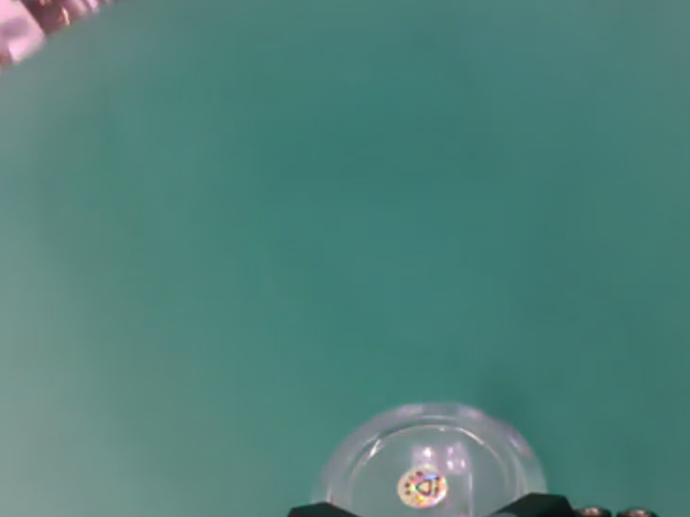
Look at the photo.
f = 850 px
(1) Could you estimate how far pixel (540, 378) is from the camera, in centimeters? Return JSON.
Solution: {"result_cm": 39.4}
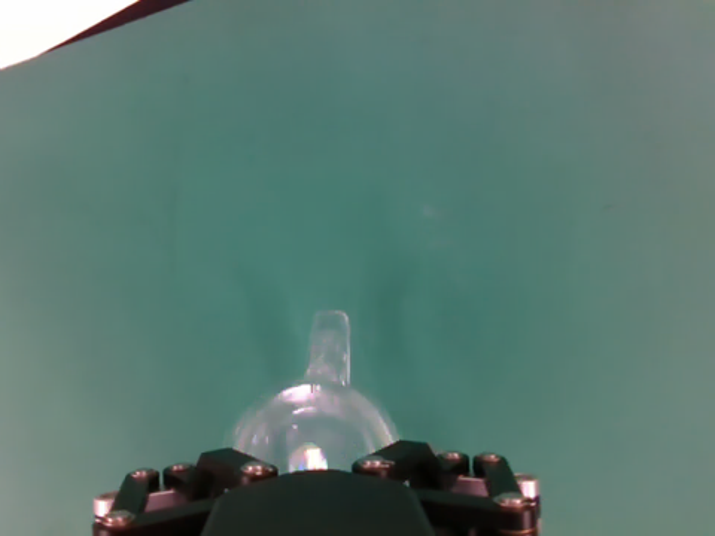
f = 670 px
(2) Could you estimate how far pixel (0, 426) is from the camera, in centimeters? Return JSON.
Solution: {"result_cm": 38.9}
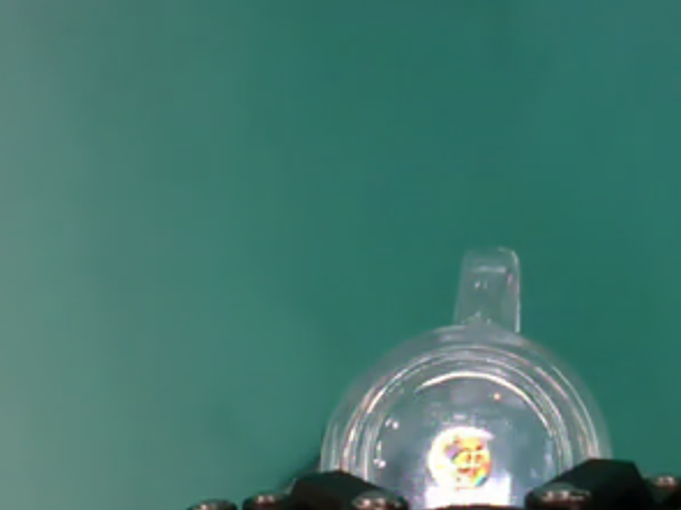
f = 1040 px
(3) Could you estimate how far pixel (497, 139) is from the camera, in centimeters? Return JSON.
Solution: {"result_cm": 51.7}
